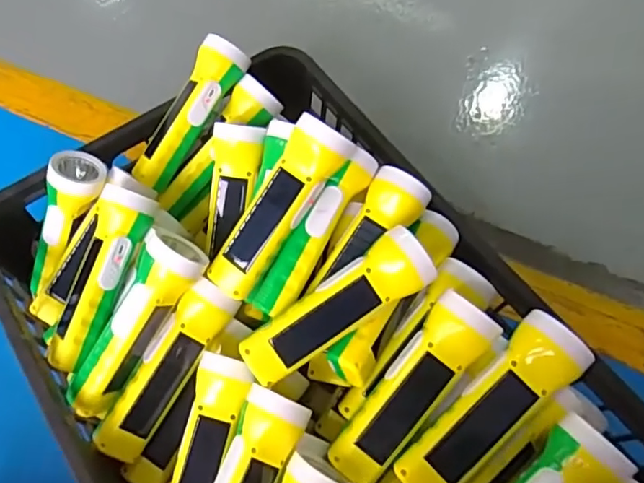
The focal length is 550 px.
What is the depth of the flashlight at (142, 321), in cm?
47.1
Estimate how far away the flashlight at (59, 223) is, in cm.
56.0
